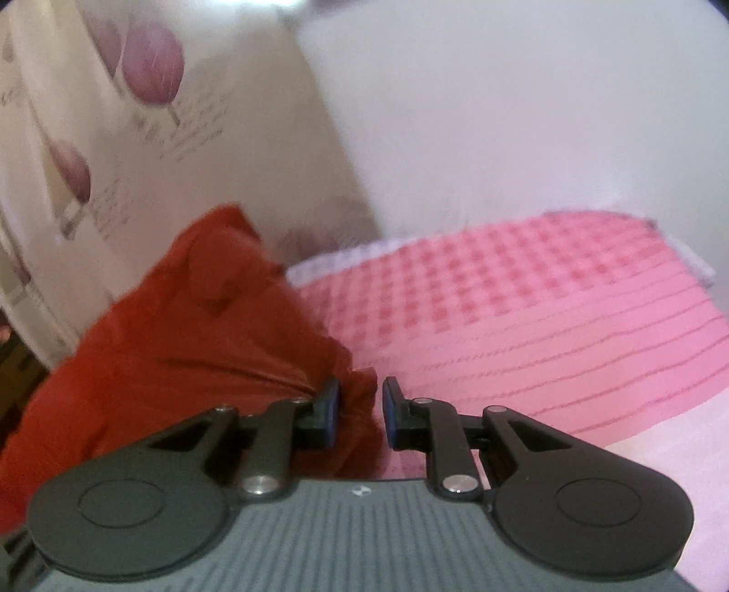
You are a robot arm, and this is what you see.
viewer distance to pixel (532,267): 30.0 cm
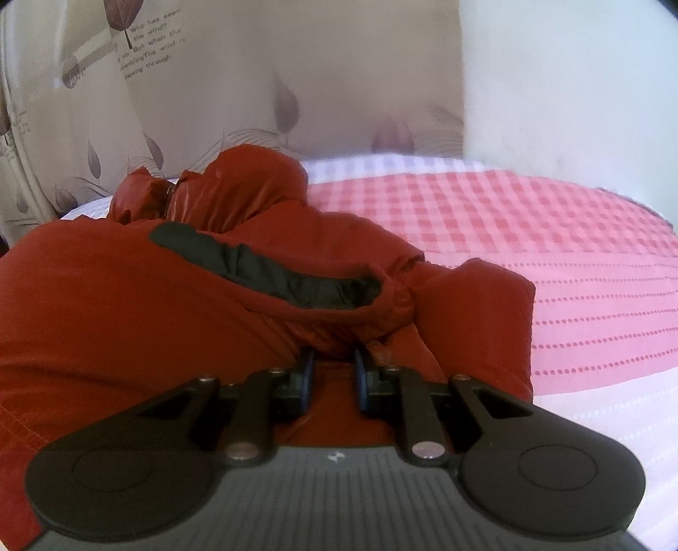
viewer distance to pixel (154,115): 41.6 cm
